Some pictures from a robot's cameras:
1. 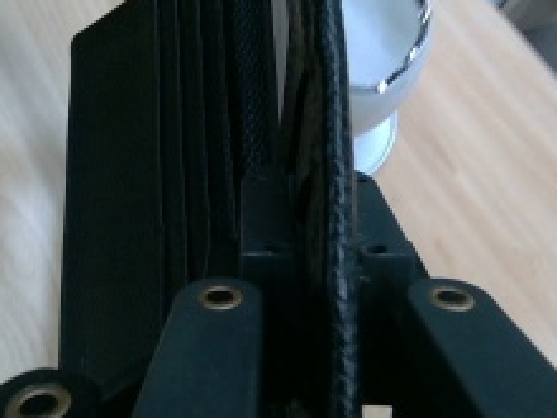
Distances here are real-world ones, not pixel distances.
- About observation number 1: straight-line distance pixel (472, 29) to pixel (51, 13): 14 in
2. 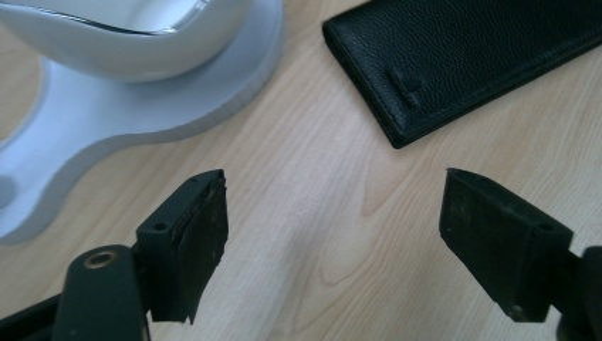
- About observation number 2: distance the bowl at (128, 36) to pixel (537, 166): 8 in
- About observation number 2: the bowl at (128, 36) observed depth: 5 in
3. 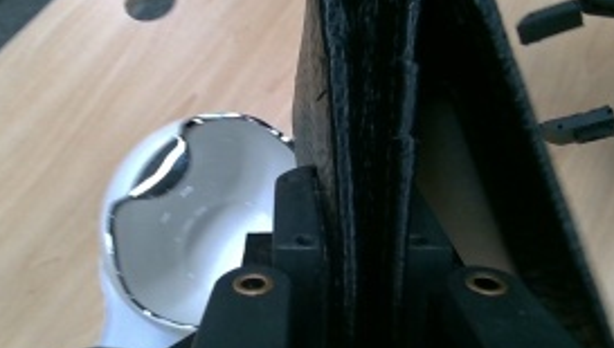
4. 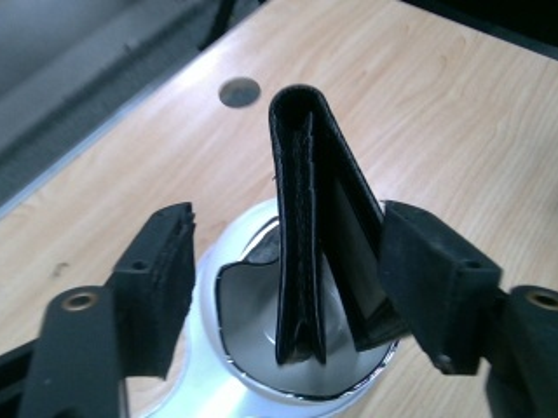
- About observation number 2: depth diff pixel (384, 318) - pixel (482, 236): 3 in
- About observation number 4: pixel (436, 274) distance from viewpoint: 3 in
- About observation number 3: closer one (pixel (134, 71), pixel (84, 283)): pixel (84, 283)
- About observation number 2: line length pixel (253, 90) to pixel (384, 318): 6 in
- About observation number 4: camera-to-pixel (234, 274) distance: 9 in
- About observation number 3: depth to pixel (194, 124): 11 in
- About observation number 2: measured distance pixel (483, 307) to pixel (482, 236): 4 in
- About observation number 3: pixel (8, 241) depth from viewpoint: 14 in
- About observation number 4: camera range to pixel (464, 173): 15 in
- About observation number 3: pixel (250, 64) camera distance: 17 in
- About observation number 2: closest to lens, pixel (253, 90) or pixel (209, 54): pixel (209, 54)
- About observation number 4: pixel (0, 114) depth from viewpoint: 48 in
